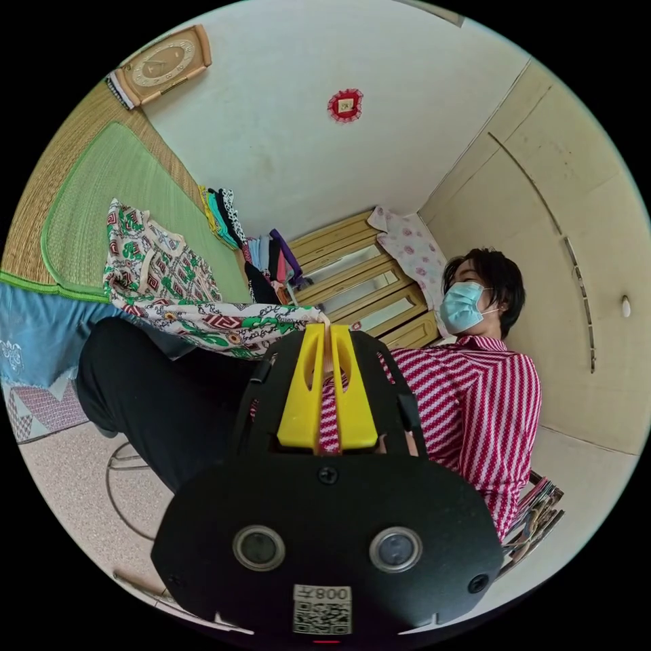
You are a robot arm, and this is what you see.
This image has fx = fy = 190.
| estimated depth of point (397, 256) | 223 cm |
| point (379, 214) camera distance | 226 cm |
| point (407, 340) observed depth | 221 cm |
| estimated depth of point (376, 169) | 162 cm |
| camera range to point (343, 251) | 229 cm |
